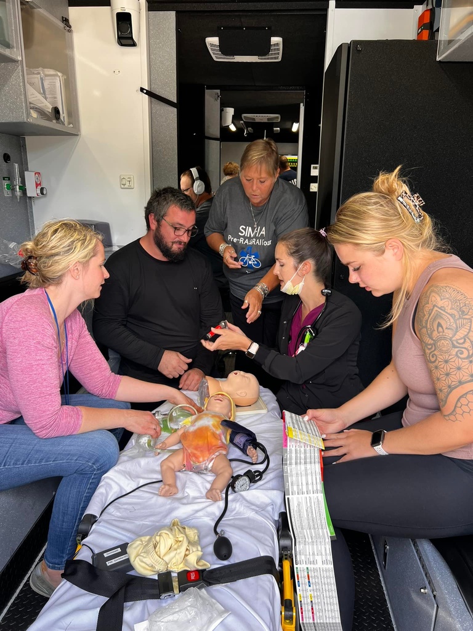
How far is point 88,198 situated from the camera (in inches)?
143

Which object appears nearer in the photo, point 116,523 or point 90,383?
point 116,523

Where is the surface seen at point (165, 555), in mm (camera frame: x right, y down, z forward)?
(-159, 536, 1048)

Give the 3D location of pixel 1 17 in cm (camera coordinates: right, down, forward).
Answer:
(-125, -158, 249)

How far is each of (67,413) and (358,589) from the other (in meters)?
1.22

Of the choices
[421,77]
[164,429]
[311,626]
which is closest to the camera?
[311,626]

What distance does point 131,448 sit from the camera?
1583 millimetres

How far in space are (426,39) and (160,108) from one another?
1889mm

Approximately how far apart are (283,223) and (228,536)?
187 centimetres

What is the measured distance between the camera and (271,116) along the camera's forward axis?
7285 mm

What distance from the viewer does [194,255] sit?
253 cm

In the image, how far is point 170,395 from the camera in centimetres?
182

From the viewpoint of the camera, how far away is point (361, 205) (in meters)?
1.42

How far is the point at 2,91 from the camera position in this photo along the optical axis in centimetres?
269

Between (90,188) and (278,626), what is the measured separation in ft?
10.9

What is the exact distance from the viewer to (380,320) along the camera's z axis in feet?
8.39

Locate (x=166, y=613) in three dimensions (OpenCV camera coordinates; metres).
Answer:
(-0.14, 0.59, 0.94)

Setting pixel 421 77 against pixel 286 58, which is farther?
pixel 286 58

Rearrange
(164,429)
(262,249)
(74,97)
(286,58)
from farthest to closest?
(286,58), (74,97), (262,249), (164,429)

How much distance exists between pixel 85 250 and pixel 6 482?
0.78 metres

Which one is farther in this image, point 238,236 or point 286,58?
point 286,58

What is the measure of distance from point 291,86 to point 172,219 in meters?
3.83

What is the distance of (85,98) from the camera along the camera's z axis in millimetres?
3469
